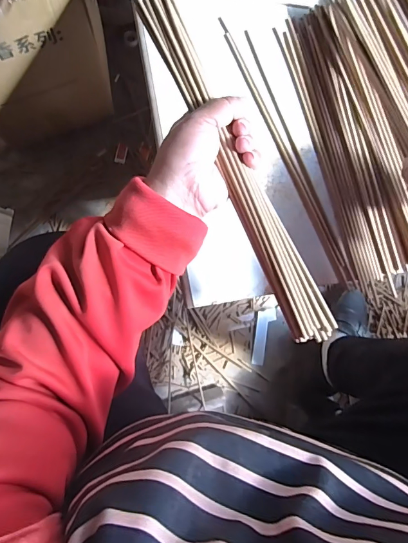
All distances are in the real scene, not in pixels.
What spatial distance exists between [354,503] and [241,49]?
0.425 metres

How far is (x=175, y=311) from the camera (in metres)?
0.796

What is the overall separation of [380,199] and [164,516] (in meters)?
0.354

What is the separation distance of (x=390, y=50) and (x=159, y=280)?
1.215ft

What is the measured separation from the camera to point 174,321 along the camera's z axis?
0.795 meters

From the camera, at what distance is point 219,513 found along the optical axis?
0.214 m

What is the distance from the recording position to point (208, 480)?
0.715 ft

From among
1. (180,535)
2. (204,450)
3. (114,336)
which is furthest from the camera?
(114,336)

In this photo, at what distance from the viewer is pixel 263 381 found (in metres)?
0.822

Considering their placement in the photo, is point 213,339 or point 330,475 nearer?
point 330,475

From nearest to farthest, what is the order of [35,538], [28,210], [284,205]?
[35,538], [284,205], [28,210]

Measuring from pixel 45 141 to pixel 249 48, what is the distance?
55.4 centimetres

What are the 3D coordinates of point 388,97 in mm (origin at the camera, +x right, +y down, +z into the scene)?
(201, -194, 403)

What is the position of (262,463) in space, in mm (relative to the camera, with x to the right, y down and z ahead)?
(31, 107, 235)

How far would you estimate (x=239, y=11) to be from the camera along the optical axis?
41.0 centimetres

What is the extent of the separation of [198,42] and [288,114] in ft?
0.447

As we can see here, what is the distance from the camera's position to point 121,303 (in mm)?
262

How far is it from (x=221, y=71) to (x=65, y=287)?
1.011ft

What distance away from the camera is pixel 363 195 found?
1.333 feet

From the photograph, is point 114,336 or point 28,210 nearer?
point 114,336

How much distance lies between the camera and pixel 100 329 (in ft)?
0.863

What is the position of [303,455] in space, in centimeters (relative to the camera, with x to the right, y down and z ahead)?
(5.6, 10.5, 24.4)
